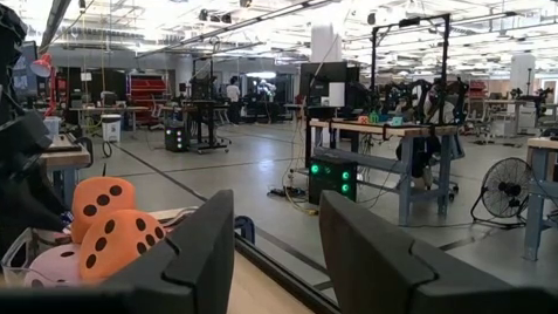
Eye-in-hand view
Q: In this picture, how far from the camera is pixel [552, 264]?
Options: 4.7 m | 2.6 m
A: 2.6 m
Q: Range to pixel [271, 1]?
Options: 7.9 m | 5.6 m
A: 5.6 m
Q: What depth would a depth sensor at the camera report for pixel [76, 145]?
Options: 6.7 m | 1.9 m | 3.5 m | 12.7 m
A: 1.9 m
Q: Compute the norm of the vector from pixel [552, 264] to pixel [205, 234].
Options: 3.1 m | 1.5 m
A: 3.1 m
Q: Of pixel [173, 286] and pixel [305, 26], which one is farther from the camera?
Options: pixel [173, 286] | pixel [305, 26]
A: pixel [305, 26]
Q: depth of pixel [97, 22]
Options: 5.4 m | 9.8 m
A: 5.4 m
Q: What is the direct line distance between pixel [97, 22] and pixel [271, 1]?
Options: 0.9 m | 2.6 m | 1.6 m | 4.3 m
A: 2.6 m
